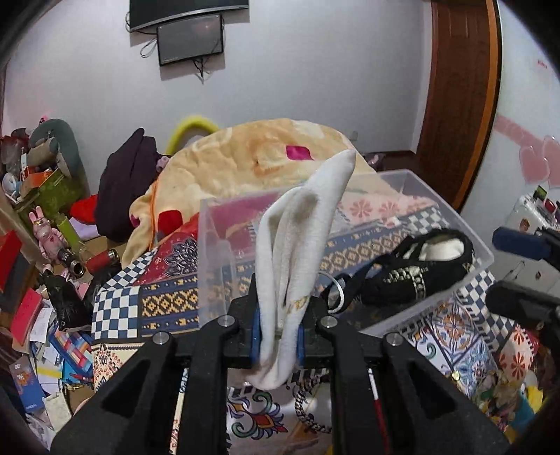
The range from the camera to point (392, 269) is 13 centimetres.
The depth gap between point (163, 125) and the farther point (363, 113) is 41 centimetres.
In terms of distance to the camera, between point (104, 201) and point (208, 224) the larger belongs to point (104, 201).
Of the pair point (142, 193) and point (383, 288), the one farther out is point (142, 193).
